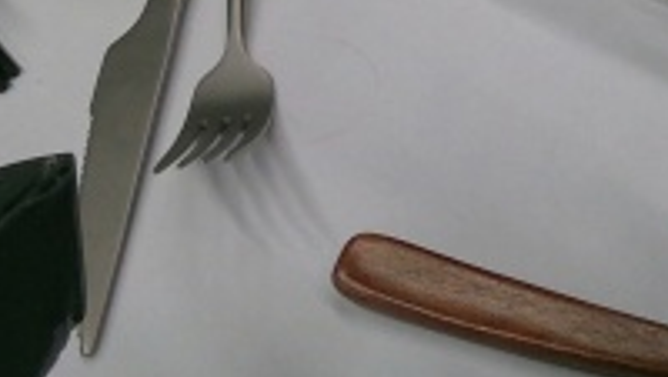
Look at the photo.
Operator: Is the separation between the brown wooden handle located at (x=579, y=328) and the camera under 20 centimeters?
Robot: Yes
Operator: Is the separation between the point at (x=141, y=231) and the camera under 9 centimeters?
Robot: No
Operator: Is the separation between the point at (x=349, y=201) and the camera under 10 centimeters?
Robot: No
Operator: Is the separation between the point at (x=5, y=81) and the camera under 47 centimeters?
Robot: Yes
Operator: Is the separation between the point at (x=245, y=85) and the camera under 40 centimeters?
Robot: Yes
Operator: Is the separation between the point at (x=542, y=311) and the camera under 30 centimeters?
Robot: Yes
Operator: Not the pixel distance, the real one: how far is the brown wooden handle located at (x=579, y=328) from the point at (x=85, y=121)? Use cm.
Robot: 14.0
